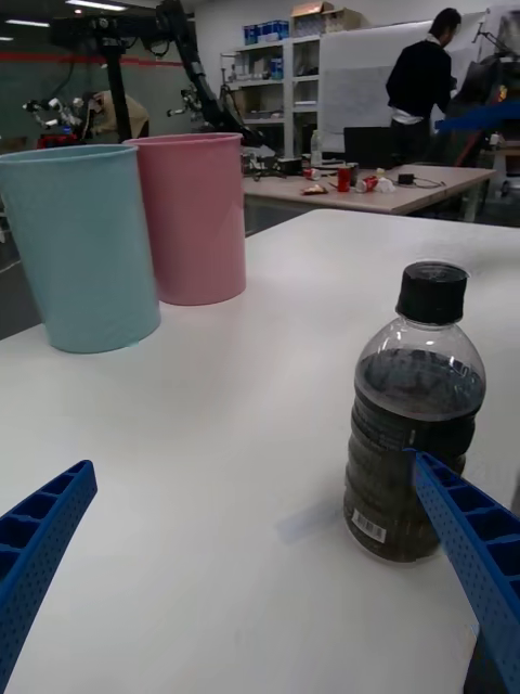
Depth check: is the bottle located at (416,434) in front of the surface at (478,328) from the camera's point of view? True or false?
true
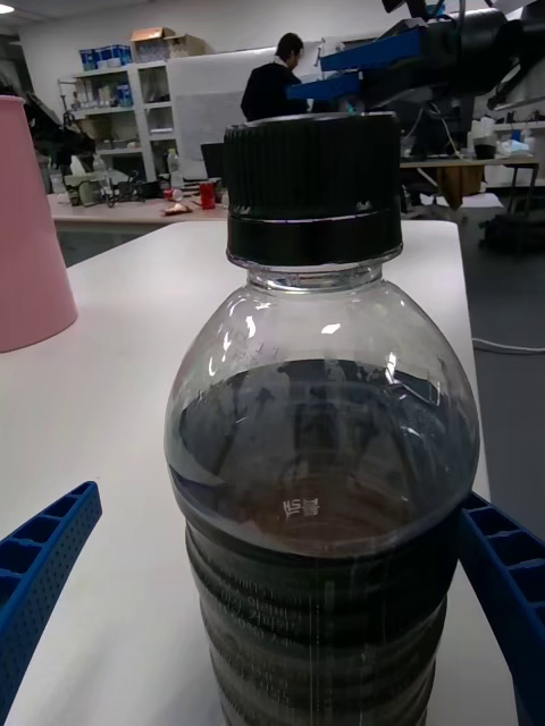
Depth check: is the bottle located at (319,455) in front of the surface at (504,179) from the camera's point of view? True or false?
true
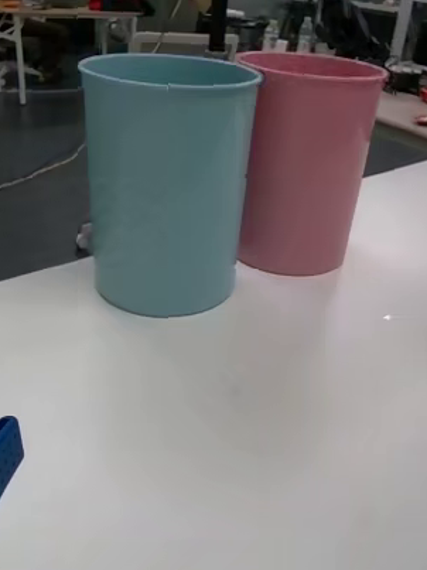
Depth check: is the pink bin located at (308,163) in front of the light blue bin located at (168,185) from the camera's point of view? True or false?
false
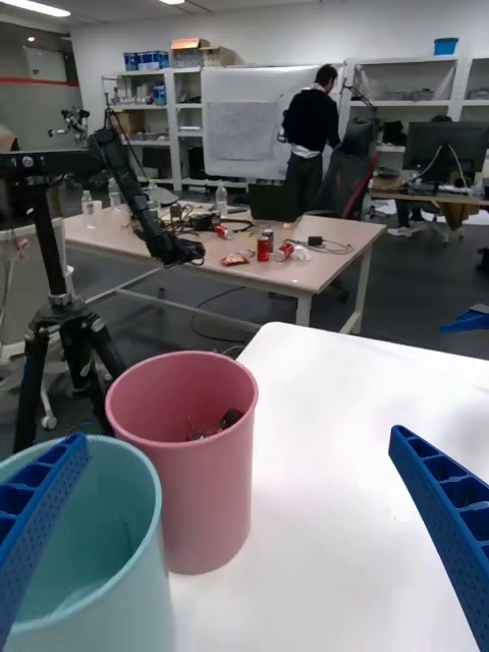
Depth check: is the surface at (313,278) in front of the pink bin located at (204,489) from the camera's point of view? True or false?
false
